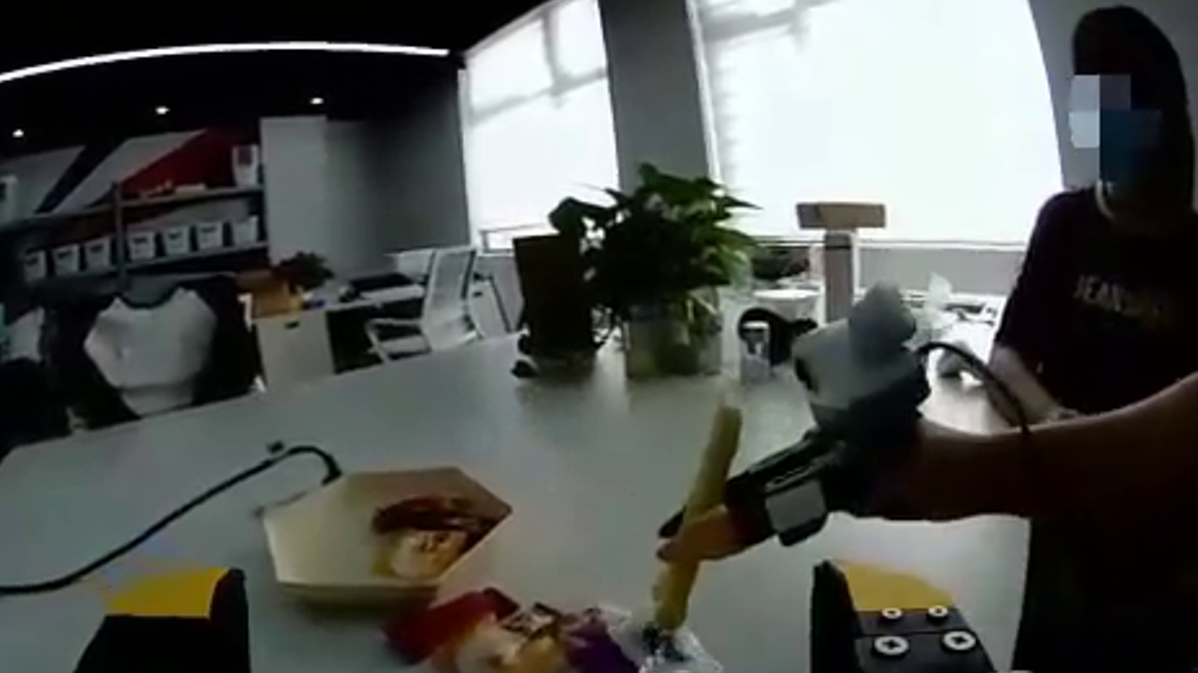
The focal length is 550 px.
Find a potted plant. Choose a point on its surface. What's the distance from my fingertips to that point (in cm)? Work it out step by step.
Where the fingertips would meet: pixel (523, 542), depth ~ 12.4 cm
Potted plant: pixel (663, 247), depth ~ 88.4 cm
Forward = object depth - fingertip depth = 88.4 - 12.4 = 76.0 cm
Right of the fingertips ~ 21.8 cm
Down from the fingertips ~ -19.4 cm
Total distance = sqrt(forward**2 + right**2 + down**2) = sqrt(76.0**2 + 21.8**2 + (-19.4)**2) = 81.4 cm
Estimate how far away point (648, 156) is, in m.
2.793
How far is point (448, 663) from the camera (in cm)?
27.6
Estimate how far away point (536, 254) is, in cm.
114.0
